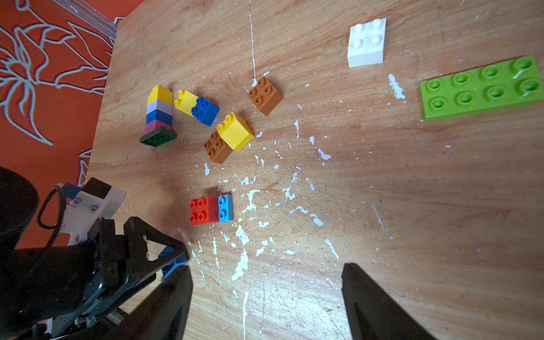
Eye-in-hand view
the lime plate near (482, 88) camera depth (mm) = 146
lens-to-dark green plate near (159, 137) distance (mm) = 345
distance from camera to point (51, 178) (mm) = 523
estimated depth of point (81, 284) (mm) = 190
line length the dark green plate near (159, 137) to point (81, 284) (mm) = 221
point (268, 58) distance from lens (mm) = 274
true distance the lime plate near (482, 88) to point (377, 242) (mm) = 138
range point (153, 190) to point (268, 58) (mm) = 296
